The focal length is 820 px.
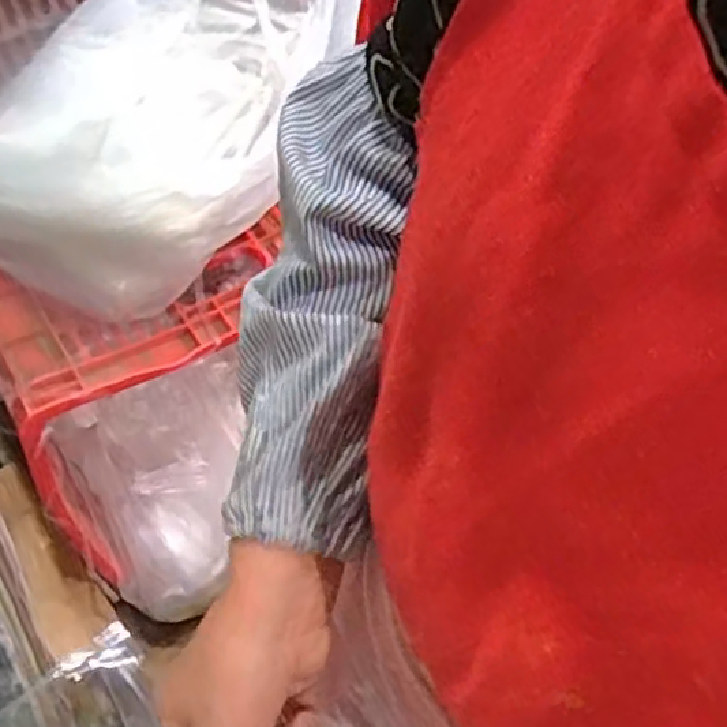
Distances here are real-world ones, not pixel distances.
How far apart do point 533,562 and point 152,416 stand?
2.820 feet

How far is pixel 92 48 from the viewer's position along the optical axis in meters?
0.787

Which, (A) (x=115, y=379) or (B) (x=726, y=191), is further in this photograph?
(A) (x=115, y=379)

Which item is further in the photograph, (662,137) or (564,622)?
(564,622)

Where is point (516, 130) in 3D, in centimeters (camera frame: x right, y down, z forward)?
(3.9, -5.9, 21.4)

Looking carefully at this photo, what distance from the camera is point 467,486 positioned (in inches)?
9.76

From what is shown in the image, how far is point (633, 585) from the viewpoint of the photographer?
201 mm

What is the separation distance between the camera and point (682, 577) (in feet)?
0.616

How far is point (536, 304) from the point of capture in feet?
0.675

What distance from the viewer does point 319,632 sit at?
0.372 metres

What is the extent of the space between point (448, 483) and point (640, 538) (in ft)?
0.239

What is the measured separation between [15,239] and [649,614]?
681 mm

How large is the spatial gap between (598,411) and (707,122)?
0.223ft

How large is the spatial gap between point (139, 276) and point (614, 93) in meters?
0.615

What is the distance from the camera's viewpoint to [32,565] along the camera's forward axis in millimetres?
1010

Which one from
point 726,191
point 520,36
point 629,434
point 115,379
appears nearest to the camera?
point 726,191

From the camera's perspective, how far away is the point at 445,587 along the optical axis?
0.272 m

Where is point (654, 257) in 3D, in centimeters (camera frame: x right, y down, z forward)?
(6.2, -2.2, 17.8)

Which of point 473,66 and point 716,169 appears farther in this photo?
point 473,66

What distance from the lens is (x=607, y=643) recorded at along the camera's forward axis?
8.39 inches

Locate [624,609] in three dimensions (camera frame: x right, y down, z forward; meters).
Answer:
(0.066, 0.062, 0.205)

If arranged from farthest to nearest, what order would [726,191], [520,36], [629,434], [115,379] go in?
[115,379]
[520,36]
[629,434]
[726,191]

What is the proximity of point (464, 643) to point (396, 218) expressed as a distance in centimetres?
17.9
